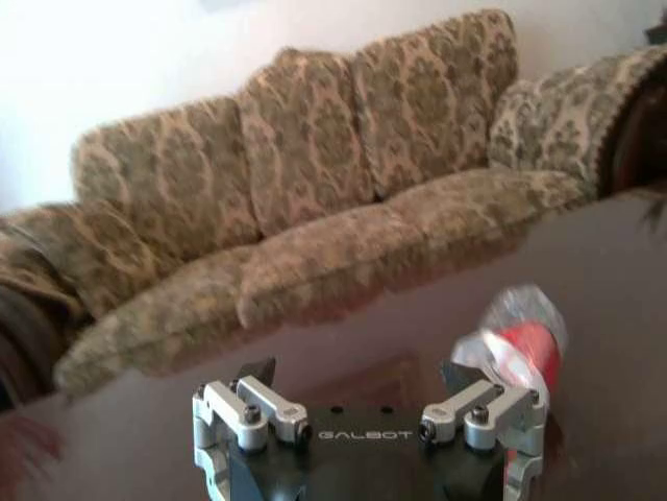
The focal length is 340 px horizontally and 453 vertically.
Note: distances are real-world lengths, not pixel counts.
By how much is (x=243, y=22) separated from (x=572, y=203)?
5.049ft

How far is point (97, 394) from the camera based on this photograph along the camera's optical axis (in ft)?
1.789

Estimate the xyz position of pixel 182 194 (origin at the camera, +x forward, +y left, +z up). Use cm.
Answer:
(145.2, 66.1, 19.7)

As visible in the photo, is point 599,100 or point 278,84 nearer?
point 599,100

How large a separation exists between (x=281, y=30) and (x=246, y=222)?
781 mm

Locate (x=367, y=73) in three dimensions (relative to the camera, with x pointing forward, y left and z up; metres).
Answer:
(1.492, -0.136, 0.602)

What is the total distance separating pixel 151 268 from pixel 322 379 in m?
1.075

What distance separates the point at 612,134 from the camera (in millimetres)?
961

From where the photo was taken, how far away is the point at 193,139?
1.459 m

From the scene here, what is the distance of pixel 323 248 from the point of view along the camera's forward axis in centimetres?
100.9

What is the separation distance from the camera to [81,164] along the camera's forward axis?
1.433 meters

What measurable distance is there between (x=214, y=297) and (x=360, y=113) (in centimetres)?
89.6

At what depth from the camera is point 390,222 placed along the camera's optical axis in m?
1.087

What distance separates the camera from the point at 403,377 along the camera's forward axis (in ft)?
1.213

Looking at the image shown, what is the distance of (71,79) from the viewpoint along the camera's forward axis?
1640mm

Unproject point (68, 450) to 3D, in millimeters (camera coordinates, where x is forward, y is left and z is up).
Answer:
(429, 344, -187)

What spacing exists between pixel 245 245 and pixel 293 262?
1.750 feet

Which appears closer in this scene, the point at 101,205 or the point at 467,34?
the point at 101,205

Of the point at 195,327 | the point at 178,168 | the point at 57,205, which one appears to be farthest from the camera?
the point at 178,168

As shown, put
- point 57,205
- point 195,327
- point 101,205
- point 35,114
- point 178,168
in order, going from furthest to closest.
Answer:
point 35,114 → point 178,168 → point 101,205 → point 57,205 → point 195,327

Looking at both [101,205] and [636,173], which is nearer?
[636,173]

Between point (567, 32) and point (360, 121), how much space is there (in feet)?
4.148

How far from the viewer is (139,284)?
1.184m
